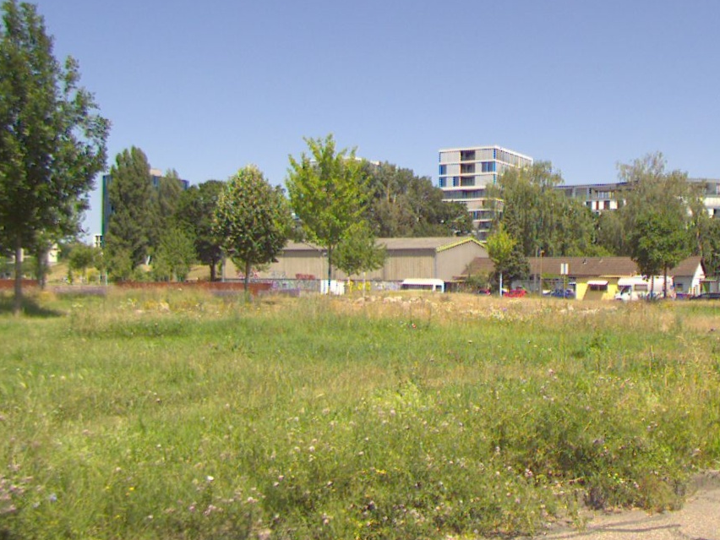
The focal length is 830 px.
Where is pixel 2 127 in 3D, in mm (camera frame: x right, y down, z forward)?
(-10346, -3995, 25709)

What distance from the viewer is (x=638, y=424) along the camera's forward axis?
6.39 m

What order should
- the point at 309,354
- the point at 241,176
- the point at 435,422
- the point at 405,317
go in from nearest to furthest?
the point at 435,422, the point at 309,354, the point at 405,317, the point at 241,176

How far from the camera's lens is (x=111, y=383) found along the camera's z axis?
965 cm

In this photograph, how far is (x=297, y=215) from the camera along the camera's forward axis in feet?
117

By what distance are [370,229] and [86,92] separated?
48.6 metres

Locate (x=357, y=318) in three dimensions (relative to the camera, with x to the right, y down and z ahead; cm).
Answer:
(-1, 118, 2105)

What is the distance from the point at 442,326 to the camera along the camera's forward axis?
827 inches

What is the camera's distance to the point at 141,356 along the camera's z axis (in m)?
13.0

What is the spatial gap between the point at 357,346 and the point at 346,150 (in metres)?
20.1

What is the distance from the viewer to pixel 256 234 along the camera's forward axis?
4852 centimetres

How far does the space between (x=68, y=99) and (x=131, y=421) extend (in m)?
23.2

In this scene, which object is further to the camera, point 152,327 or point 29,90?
point 29,90

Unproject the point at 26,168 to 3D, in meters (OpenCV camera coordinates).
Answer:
(-9.93, -2.92, 26.39)

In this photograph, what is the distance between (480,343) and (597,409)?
30.9ft

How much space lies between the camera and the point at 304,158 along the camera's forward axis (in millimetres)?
34619

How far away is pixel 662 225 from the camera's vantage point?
4756 centimetres

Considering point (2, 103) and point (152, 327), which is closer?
point (152, 327)

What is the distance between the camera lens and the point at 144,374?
408 inches

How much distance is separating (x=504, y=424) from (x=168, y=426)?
290 centimetres

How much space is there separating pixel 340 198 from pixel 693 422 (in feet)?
88.2

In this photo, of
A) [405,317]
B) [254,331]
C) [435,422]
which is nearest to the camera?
[435,422]

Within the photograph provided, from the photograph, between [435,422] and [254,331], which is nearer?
[435,422]
